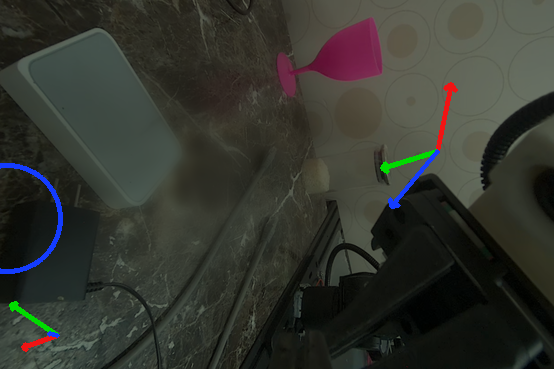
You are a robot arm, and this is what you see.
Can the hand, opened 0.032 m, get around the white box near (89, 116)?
nope

